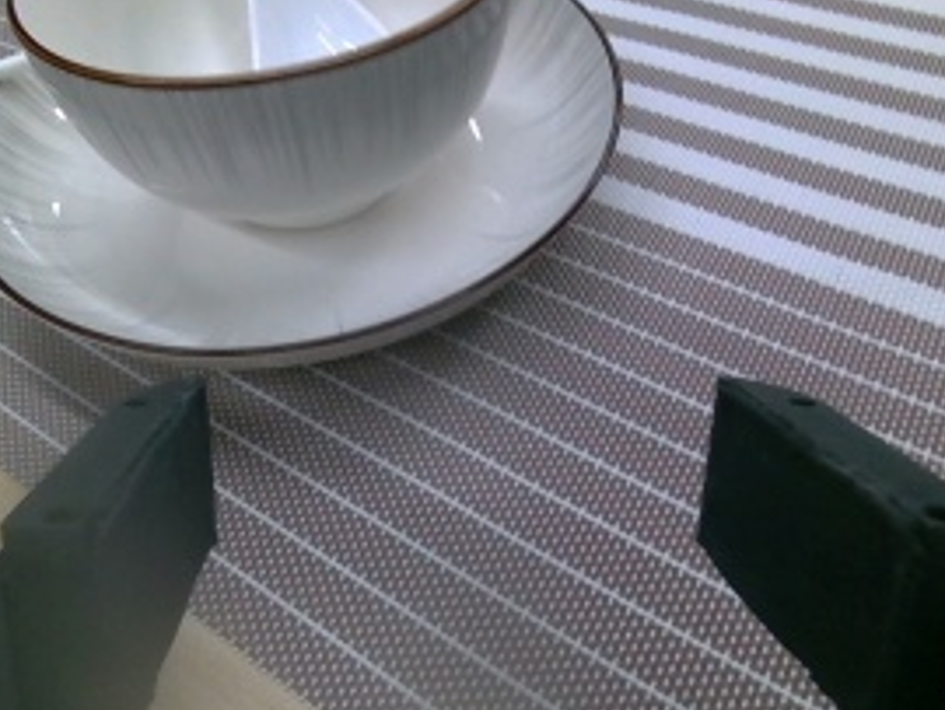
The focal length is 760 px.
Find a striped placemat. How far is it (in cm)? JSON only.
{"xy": [848, 236], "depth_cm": 20.2}
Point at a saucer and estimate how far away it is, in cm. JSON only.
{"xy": [204, 292], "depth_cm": 20.1}
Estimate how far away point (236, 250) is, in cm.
21.1
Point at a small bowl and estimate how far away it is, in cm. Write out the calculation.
Position in the image: (274, 145)
Edge pixels: (54, 92), (484, 92)
Size in pixels = 484 - 54 = 430 px
Physical size ≈ 9.3 cm
Depth = focal length × physical size / size in pixels = 760 × 9.3 / 430 = 16.4 cm
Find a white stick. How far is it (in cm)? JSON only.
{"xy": [1, 71], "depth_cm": 22.3}
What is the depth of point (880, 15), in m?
0.257
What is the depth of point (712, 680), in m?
0.143
